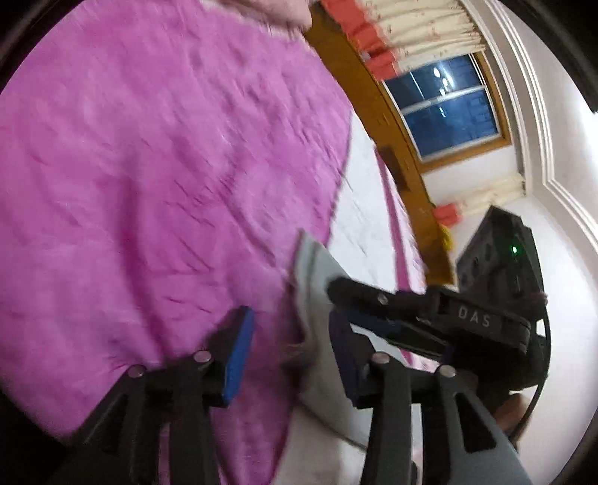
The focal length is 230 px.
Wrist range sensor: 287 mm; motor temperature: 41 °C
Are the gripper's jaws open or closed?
The gripper's jaws are open, with a gap between them.
Looking at this photo, what's the depth of the point at 310,276?
17.2 centimetres
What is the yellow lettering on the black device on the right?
The lettering is not yellow but whitish, and it reads DAS.
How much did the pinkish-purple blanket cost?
Can't tell from the photo.
I'm trying to figure out if the spot at pixel 234,69 or the spot at pixel 475,204 is closer to the camera. Which?
the spot at pixel 234,69
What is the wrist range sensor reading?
The wrist range sensor reads 287 mm.
How far from the camera would you say the spot at pixel 334,102 is?
62.6 centimetres
I want to know how far the spot at pixel 234,69 is from the point at 310,276.
21.9 centimetres
